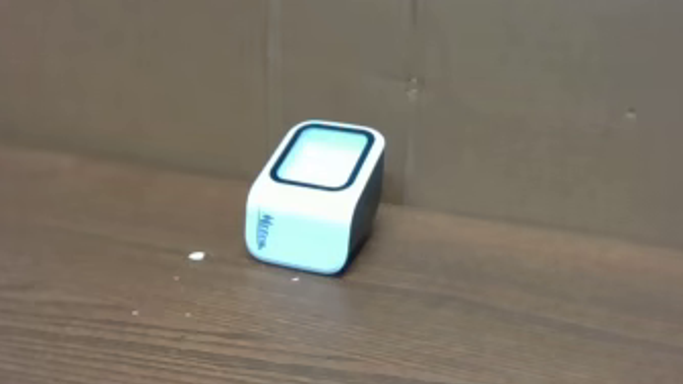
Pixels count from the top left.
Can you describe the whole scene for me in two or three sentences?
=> A small white, rounded object with a black-rimmed panel on top and dark lettering on its front sits on a brown wood-grain surface. A few tiny white specks are scattered near it. Behind it is a plain brown backdrop with faint vertical seams and a few marks.
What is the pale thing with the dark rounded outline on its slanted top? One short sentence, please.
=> It looks like a small white plastic device or case with a slanted, black-rimmed window, though I can't tell exactly what it's for.
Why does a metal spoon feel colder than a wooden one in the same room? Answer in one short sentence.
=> Metal conducts heat away from your hand faster than wood does.
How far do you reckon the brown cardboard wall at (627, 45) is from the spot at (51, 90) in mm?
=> 620
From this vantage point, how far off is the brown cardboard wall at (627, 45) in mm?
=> 545
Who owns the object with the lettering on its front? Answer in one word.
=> Unknown
